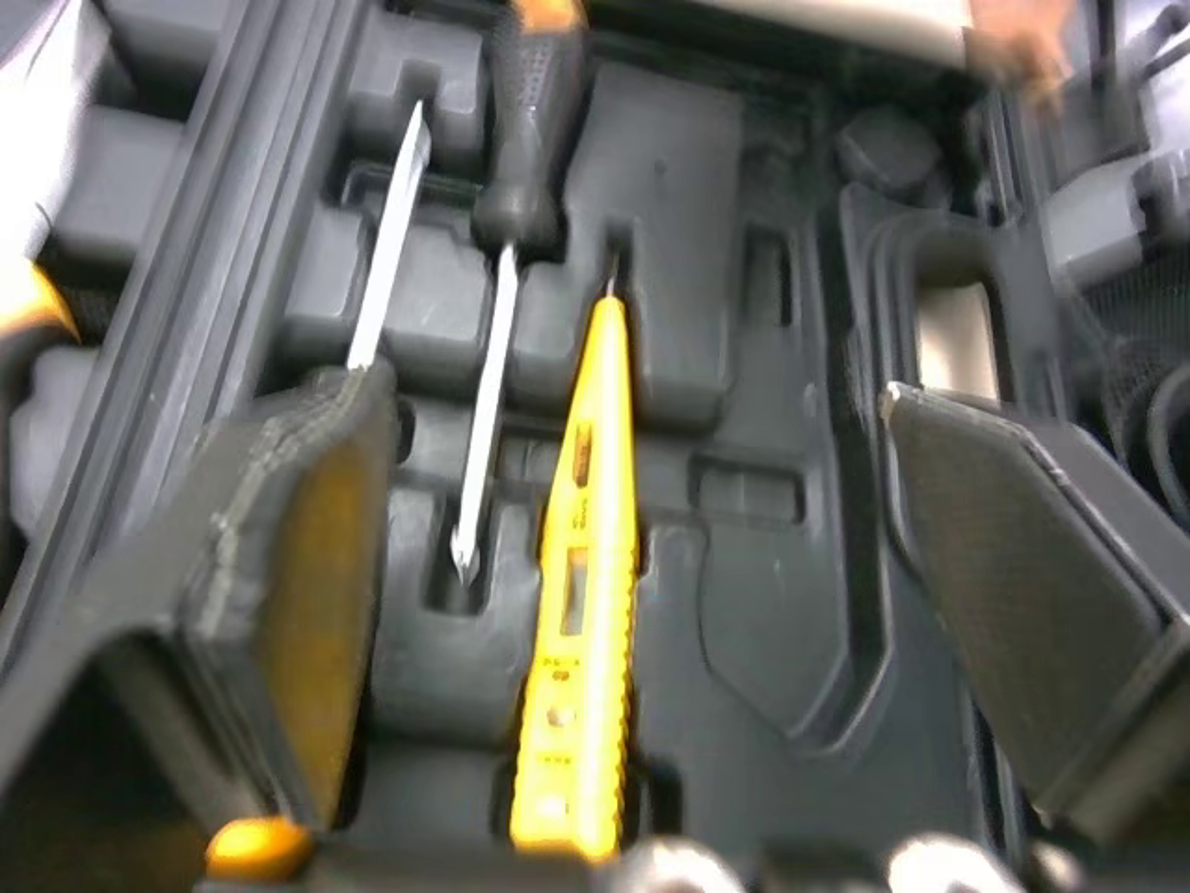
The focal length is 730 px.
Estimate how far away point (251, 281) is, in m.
0.148
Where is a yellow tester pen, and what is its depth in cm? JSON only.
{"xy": [568, 745], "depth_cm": 11.9}
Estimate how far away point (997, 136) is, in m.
0.223
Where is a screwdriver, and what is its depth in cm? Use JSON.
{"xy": [517, 224], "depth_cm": 16.8}
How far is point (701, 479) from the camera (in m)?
0.155
